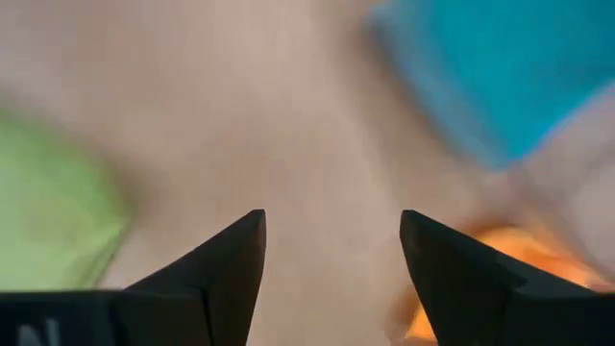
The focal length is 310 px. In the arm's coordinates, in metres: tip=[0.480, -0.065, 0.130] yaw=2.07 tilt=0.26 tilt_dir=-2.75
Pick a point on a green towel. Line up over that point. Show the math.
Green towel: pixel (62, 207)
Spot straight below the gripper: (315, 178)
Offset right in the image ≈ -0.194 m
Offset up in the image ≈ -0.022 m
Image right, in the arm's axes = (cos(yaw), sin(yaw)) = (cos(2.07), sin(2.07)) = (-0.479, 0.878)
Image up, in the arm's axes = (-sin(yaw), cos(yaw)) = (-0.878, -0.479)
Move = offset right × image right + offset up × image up = -0.194 × (-0.479, 0.878) + (-0.022) × (-0.878, -0.479) = (0.112, -0.160) m
Target = tip + move = (0.480, -0.065) + (0.112, -0.160) = (0.592, -0.225) m
Distance to move = √(0.112² + (-0.160)²) = 0.195 m
Already lined up (within 0.02 m)? 0.195 ≥ 0.02, so no
